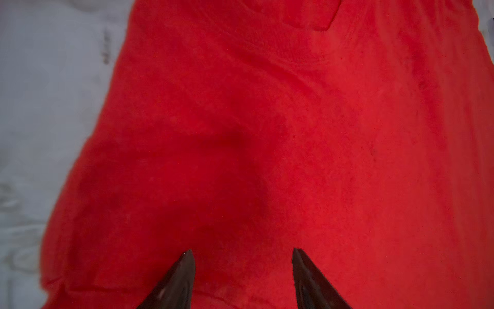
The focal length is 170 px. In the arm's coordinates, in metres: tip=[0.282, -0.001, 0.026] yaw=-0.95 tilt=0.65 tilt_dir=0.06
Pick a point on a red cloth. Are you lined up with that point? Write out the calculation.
Red cloth: pixel (278, 134)
Going straight down, the gripper lands at: (231, 248)
Offset right in the picture ≈ 0.033 m
Offset up in the picture ≈ 0.071 m
Picture right, in the arm's axes = (cos(yaw), sin(yaw)) = (cos(-0.95), sin(-0.95)) = (0.582, -0.813)
Picture up, in the arm's axes = (-sin(yaw), cos(yaw)) = (0.813, 0.582)
Move = offset right × picture right + offset up × picture up = 0.033 × (0.582, -0.813) + 0.071 × (0.813, 0.582) = (0.077, 0.014) m
New position = tip + move = (0.282, -0.001) + (0.077, 0.014) = (0.359, 0.013) m
Distance to move = √(0.077² + 0.014²) = 0.078 m
Lined up (within 0.02 m)? 0.078 ≥ 0.02, so no
